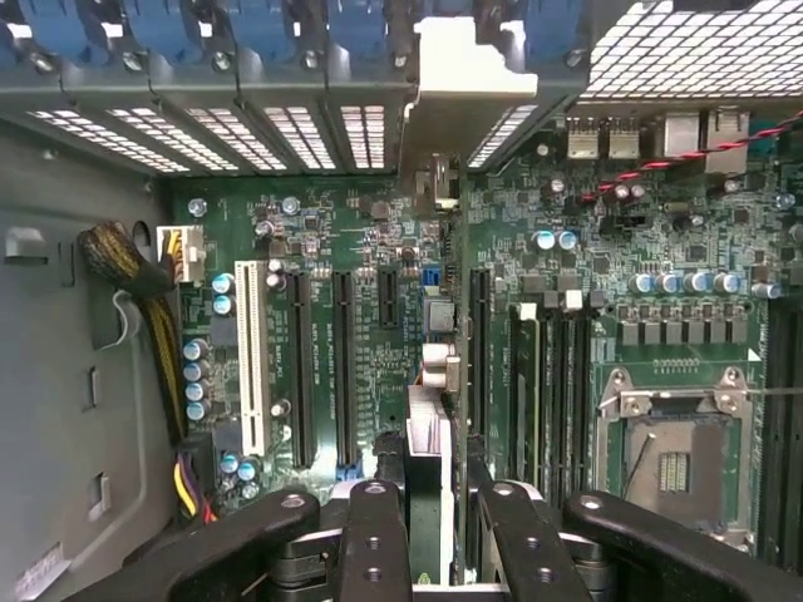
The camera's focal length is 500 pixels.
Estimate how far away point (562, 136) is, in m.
0.213
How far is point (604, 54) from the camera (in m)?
0.147
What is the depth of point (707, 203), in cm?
22.8
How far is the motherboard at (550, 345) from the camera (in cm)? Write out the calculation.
Real size ~ 27.4 cm
Edges: (183, 337), (765, 350)
Apparent size = sqrt((765 - 183)**2 + (350 - 337)**2) = 582 px
Distance from the camera = focal length * real size / apparent size = 500 * 27.4 / 582 = 23.5 cm
